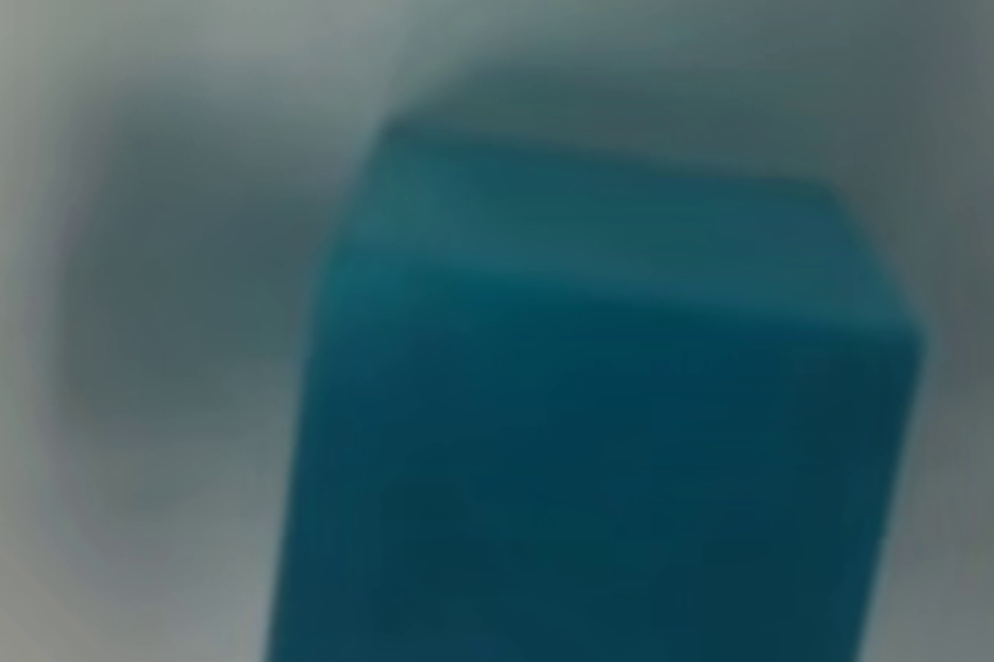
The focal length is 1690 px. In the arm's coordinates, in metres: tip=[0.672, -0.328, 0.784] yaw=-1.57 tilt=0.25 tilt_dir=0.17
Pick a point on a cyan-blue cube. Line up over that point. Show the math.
Cyan-blue cube: at (584, 474)
Where the gripper would land: (530, 578)
Error right in the image ≈ 0.004 m
Error up in the image ≈ 0.009 m
Image right, in the arm's axes = (cos(yaw), sin(yaw)) = (cos(-1.57), sin(-1.57)) = (0.001, -1.000)
Image up, in the arm's axes = (-sin(yaw), cos(yaw)) = (1.000, 0.001)
Move = error right × image right + error up × image up = 0.004 × (0.001, -1.000) + 0.009 × (1.000, 0.001) = (0.009, -0.004) m
New position = tip + move = (0.672, -0.328) + (0.009, -0.004) = (0.681, -0.332) m
Distance to move = √(0.009² + (-0.004)²) = 0.010 m
Lined up before the move (within 0.02 m)? 0.010 < 0.02, so yes
